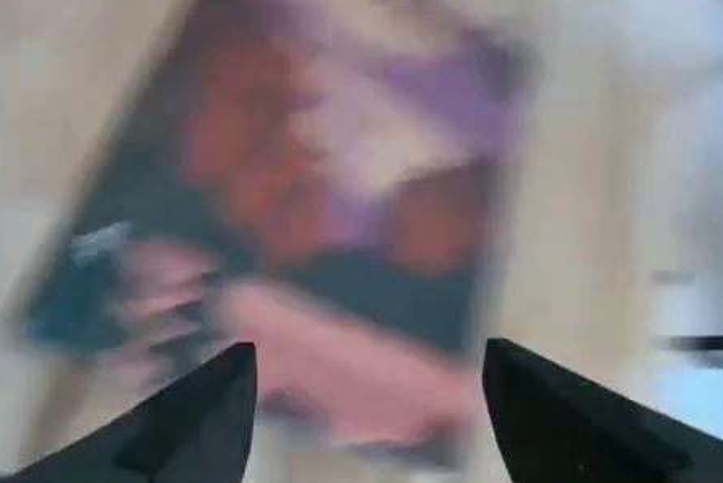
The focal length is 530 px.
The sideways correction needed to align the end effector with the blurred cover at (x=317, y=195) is 0.6 in left.
